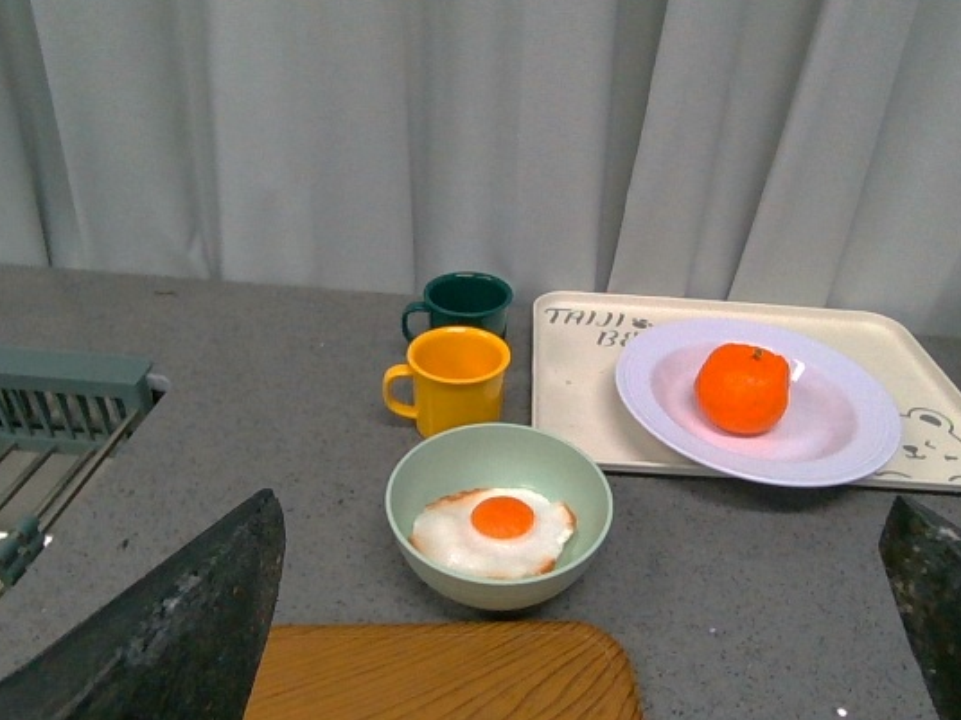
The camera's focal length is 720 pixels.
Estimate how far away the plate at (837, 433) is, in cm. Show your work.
Physical size ≈ 22.8 cm
Edge pixels: (620, 356), (897, 448)
Size in pixels = √((897 − 620)² + (448 − 356)²) = 292 px
Depth = focal length × physical size / size in pixels = 720 × 22.8 / 292 = 56.2 cm
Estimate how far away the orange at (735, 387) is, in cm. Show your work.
Physical size ≈ 7.0 cm
Edge pixels: (695, 382), (788, 395)
Size in pixels = √((788 − 695)² + (395 − 382)²) = 94 px
Depth = focal length × physical size / size in pixels = 720 × 7.0 / 94 = 53.6 cm
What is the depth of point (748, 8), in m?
0.586
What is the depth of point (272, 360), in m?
0.644
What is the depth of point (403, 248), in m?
0.727
